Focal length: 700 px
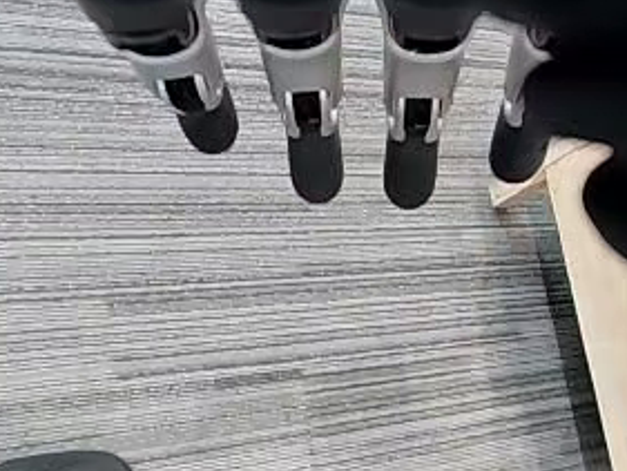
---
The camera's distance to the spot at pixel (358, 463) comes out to 0.65m.
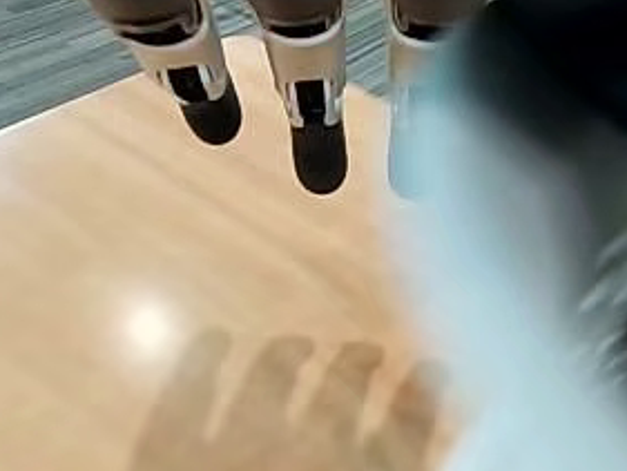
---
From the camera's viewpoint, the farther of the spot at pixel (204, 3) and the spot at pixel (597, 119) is the spot at pixel (204, 3).
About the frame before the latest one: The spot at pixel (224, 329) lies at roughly 0.63m from the camera.
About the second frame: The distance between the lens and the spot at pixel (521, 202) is 0.07m.
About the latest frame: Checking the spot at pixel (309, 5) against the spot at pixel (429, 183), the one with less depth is the spot at pixel (429, 183).
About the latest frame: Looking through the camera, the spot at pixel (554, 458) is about 0.08m away.
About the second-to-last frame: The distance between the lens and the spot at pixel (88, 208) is 0.63m.
